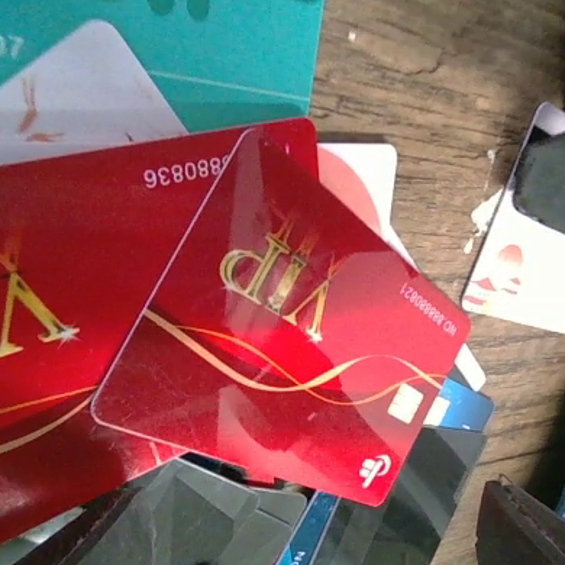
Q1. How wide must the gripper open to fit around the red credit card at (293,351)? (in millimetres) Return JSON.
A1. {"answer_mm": 54}

